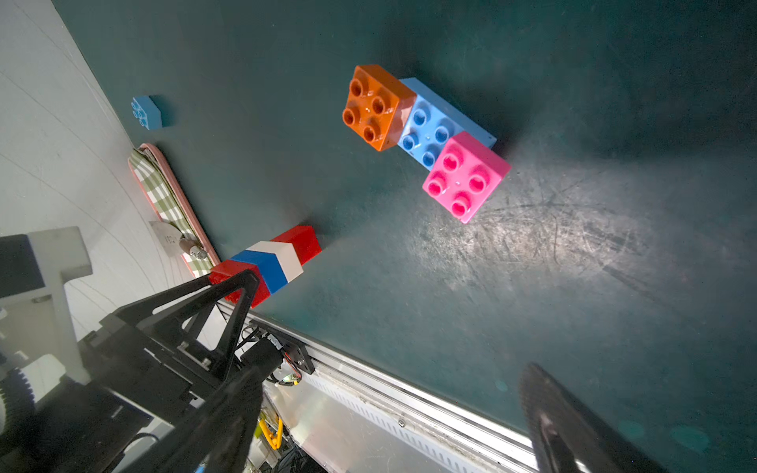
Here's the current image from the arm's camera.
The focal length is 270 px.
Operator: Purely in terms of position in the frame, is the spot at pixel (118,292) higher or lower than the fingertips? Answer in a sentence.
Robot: In the frame, the spot at pixel (118,292) appears higher than the fingertips.
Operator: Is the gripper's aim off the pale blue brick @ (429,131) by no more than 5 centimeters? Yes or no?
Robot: no
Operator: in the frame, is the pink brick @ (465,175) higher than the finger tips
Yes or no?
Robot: Yes.
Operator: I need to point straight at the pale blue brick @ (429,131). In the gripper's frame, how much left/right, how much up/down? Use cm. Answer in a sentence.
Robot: To center the pale blue brick @ (429,131) on the tool axis, the gripper moves 2.7 centimeters right and 6.8 centimeters up.
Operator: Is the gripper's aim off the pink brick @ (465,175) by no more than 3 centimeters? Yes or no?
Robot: no
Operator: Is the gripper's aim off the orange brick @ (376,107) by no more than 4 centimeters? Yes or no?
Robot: no
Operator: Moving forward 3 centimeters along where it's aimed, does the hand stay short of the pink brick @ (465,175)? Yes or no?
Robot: yes
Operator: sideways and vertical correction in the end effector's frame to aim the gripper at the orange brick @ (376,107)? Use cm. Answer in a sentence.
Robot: The sideways and vertical offset from the gripper's axis to the orange brick @ (376,107) is 0.4 centimeters left and 8.1 centimeters up.
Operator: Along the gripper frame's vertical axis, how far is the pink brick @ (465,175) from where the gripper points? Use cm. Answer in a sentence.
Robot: The TCP, moving up or down in the end effector's frame to center on the pink brick @ (465,175), needs to go 5.2 centimeters up.
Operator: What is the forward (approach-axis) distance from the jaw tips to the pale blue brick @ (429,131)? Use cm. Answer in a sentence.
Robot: Only counting the approach direction, the pale blue brick @ (429,131) is forward of the fingertip plane by 10.4 centimeters.
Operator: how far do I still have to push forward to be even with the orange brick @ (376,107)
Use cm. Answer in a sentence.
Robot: Projected onto the approach axis, the distance from the fingertips to the orange brick @ (376,107) comes to 9.7 centimeters.
